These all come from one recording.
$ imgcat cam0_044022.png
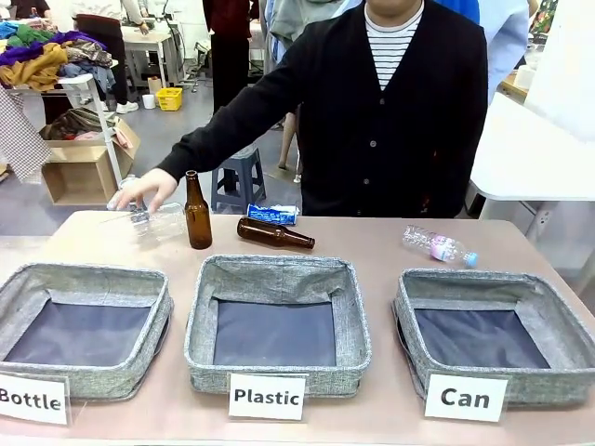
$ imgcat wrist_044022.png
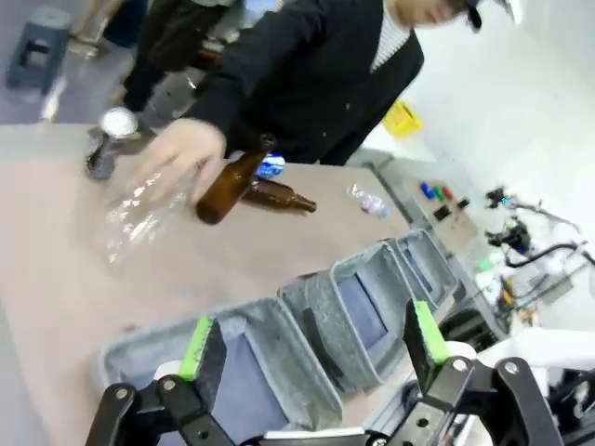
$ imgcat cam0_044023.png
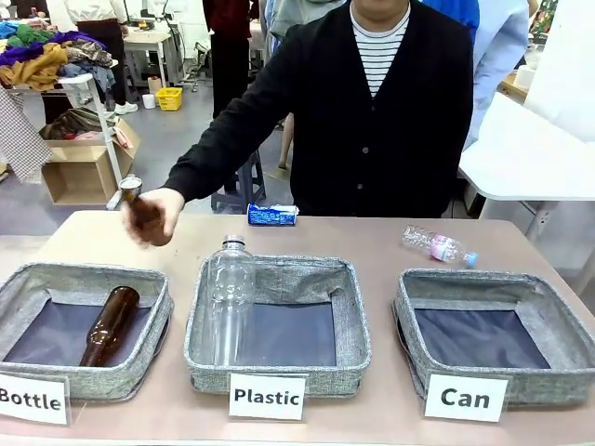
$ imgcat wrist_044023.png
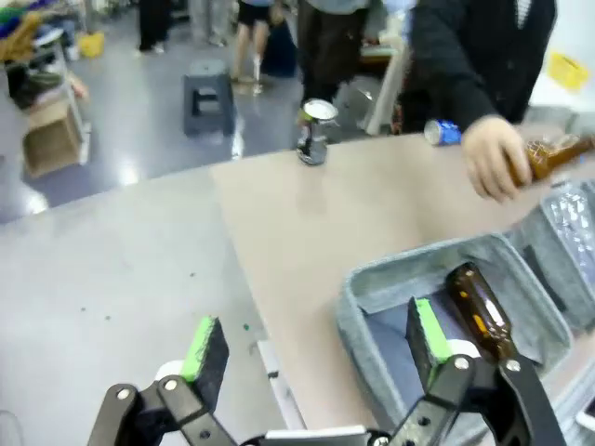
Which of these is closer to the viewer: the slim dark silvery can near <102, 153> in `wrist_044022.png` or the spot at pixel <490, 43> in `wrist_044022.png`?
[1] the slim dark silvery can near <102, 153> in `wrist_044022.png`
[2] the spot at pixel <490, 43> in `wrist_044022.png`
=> 1
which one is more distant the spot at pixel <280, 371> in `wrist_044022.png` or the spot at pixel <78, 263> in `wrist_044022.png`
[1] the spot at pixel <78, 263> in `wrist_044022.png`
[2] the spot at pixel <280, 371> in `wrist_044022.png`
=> 2
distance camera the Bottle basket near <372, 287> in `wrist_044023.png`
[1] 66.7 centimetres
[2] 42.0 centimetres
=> 2
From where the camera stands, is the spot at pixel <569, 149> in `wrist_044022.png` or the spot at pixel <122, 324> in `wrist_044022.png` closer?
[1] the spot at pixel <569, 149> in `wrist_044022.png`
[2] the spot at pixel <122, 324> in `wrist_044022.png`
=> 2
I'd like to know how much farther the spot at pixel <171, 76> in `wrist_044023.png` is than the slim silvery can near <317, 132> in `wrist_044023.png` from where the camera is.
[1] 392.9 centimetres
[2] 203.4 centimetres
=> 2
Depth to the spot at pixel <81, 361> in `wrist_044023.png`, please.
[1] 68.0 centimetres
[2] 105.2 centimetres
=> 2
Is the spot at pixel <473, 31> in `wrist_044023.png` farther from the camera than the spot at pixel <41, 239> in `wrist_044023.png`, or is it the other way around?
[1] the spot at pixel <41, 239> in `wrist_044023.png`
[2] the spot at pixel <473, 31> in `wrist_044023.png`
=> 1
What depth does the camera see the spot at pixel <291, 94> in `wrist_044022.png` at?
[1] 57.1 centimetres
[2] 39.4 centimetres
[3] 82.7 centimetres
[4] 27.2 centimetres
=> 3
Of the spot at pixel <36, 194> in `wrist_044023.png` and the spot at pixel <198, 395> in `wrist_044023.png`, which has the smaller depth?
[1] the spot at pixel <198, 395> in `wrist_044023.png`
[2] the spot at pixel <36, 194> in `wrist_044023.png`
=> 1
